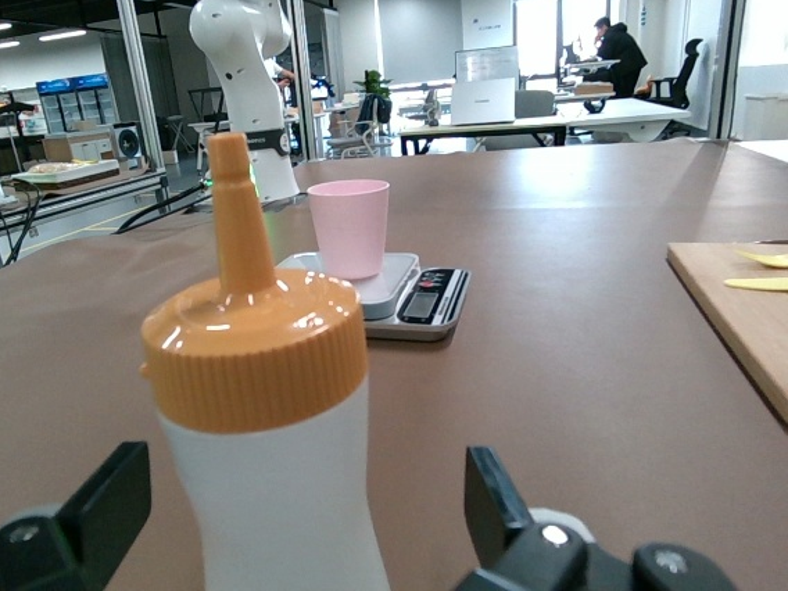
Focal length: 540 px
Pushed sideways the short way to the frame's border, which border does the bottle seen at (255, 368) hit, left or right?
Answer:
left
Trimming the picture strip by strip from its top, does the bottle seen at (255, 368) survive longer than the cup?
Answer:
yes
